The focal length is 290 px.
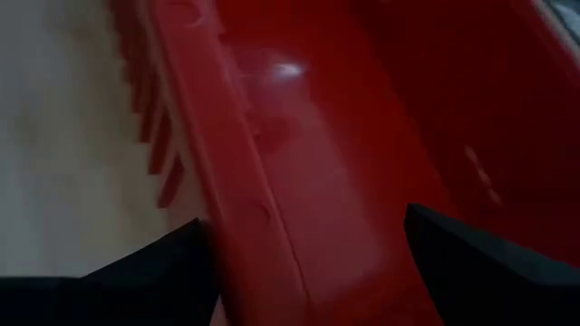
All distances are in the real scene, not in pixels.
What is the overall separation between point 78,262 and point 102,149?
0.102 m

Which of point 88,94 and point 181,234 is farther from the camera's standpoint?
point 88,94

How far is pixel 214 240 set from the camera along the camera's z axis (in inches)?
3.31

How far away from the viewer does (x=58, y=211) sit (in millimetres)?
245

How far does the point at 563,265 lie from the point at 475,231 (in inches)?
0.78

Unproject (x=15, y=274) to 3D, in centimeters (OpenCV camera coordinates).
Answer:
(-20.5, 8.3, 21.9)

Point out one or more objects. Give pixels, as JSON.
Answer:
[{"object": "red plastic crate", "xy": [299, 155]}]

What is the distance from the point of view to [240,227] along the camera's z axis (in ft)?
0.281

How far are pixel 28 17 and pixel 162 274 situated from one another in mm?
372

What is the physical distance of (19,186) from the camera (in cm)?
24.0

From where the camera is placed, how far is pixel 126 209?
269 mm

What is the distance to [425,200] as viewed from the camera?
251 millimetres

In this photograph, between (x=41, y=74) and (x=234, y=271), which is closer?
(x=234, y=271)

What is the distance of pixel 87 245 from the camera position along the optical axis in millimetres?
246

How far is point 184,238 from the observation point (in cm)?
7.6

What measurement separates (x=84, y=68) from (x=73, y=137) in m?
0.079

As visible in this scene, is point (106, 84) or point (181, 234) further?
point (106, 84)

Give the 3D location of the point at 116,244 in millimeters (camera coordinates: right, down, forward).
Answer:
(-152, 70, 255)
